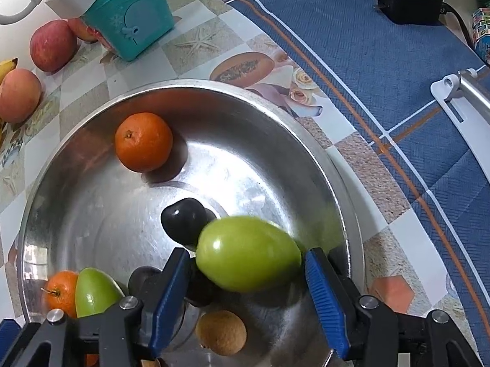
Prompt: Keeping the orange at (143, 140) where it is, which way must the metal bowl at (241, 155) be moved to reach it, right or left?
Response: left

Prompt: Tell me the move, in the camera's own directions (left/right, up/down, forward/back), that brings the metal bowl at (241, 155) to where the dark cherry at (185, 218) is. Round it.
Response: 3 cm to the left, 4 cm down and 2 cm back

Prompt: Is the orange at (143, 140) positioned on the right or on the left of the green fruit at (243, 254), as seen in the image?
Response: left

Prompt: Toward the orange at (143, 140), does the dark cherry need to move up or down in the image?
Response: up

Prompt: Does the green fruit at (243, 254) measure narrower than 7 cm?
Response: yes

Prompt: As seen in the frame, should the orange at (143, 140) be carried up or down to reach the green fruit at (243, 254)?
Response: down

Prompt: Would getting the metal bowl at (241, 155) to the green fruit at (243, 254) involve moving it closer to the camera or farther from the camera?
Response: closer

